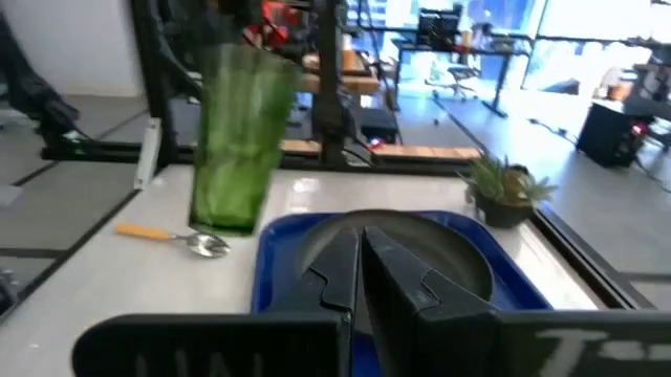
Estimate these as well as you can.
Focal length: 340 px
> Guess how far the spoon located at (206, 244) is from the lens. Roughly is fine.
Approx. 490 mm.
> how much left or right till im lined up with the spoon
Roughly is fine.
Left by 194 mm.
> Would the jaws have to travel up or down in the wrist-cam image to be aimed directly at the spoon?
Down.
